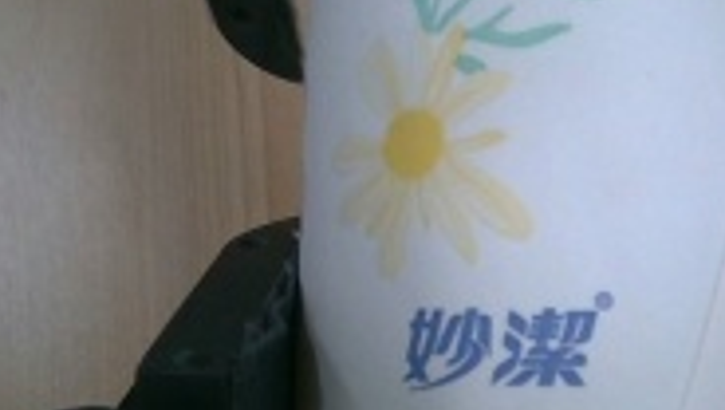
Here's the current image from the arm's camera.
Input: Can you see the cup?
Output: yes
